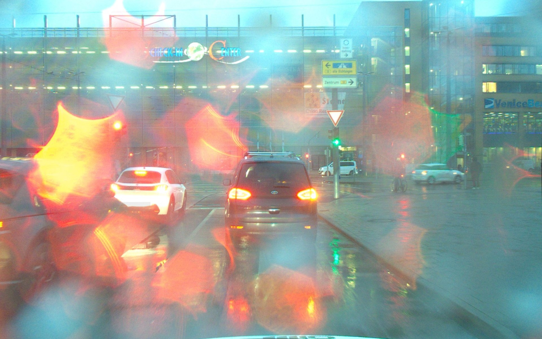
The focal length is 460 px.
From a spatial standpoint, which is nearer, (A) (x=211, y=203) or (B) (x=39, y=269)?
(B) (x=39, y=269)

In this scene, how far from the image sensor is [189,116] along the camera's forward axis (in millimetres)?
75678

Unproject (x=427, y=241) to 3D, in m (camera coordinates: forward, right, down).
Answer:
(8.90, 2.96, 1.39)

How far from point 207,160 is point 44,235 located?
72.2m

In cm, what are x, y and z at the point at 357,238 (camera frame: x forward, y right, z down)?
(984, 178, 146)

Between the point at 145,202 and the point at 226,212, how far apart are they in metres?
4.68

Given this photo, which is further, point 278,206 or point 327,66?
point 327,66

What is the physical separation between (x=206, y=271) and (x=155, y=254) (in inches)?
172

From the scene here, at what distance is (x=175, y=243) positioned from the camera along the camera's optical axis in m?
12.2

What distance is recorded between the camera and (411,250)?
8.12m

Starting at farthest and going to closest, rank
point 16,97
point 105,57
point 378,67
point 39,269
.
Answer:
1. point 16,97
2. point 378,67
3. point 105,57
4. point 39,269

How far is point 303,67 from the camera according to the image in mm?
21297

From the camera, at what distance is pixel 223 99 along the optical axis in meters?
75.8

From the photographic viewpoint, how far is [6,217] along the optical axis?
426 cm

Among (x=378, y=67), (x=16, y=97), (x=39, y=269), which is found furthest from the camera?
(x=16, y=97)

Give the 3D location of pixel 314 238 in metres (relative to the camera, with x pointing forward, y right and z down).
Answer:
(8.28, 0.71, 1.25)

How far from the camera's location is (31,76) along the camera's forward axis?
7570 centimetres

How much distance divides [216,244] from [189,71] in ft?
232

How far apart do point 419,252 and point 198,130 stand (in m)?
69.9

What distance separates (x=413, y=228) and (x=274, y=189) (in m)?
4.08

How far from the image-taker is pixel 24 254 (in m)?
4.31

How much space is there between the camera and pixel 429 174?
33.7 metres

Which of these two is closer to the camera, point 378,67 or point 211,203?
point 211,203
